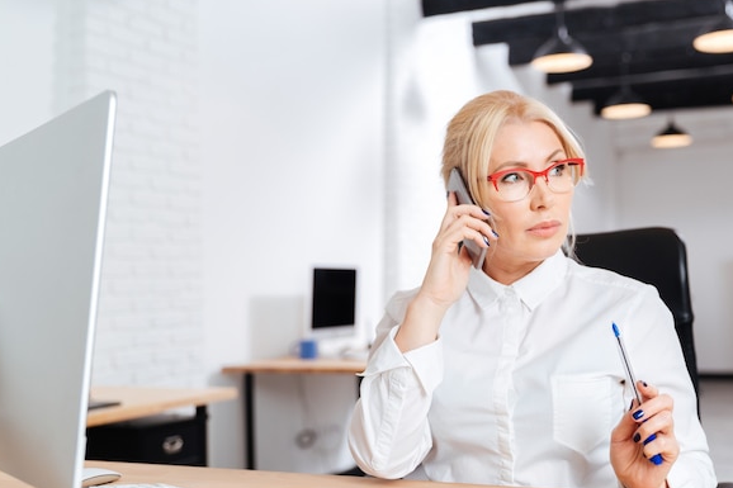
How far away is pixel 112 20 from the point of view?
3970 millimetres

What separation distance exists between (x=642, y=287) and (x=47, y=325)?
3.36 feet

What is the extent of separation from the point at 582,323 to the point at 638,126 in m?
11.2

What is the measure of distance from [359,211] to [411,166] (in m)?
0.79

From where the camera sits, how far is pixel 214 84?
4.70 meters

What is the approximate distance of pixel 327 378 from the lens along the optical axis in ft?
18.9

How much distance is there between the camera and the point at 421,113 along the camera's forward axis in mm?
6951

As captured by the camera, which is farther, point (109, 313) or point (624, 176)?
point (624, 176)

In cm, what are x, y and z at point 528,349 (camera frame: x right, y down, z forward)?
(27, 18, 157)

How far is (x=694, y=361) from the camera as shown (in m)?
1.81

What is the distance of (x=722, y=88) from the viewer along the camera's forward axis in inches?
424

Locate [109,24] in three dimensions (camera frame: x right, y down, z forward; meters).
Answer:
(-1.09, -0.93, 3.95)

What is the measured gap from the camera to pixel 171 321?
426 centimetres

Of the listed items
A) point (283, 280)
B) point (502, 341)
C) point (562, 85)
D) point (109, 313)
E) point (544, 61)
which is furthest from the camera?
point (562, 85)

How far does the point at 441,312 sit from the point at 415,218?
5.28 metres

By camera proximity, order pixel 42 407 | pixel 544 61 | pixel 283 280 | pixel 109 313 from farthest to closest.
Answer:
pixel 544 61 > pixel 283 280 > pixel 109 313 > pixel 42 407

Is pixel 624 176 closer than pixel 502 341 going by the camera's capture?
No

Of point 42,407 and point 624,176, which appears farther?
point 624,176

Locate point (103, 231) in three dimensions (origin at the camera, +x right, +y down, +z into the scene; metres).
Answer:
(-0.25, -0.01, 0.89)

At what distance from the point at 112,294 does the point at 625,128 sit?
380 inches

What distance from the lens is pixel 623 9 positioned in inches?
305

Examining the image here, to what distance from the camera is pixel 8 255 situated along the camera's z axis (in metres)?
1.09

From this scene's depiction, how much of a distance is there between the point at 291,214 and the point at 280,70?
2.70 feet
